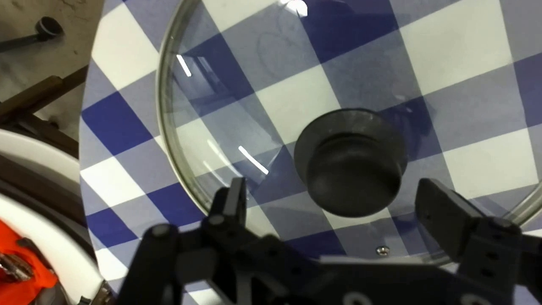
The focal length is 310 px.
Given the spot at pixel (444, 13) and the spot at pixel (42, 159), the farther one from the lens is the spot at pixel (42, 159).
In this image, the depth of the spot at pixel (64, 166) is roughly 75.3 centimetres.
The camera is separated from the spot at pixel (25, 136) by 73.2 centimetres.
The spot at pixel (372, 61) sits 17.7 centimetres from the camera.
